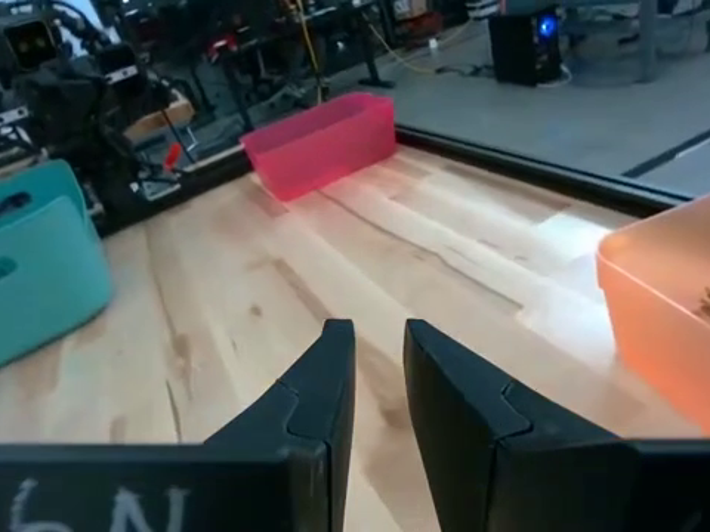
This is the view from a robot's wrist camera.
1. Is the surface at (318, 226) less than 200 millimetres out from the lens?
no
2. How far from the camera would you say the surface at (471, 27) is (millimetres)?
4255 millimetres
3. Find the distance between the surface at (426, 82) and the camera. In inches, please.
137.7 inches
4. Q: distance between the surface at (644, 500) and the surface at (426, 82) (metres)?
3.751 metres
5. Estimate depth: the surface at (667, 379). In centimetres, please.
21.7 centimetres
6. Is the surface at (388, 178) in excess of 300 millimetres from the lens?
yes
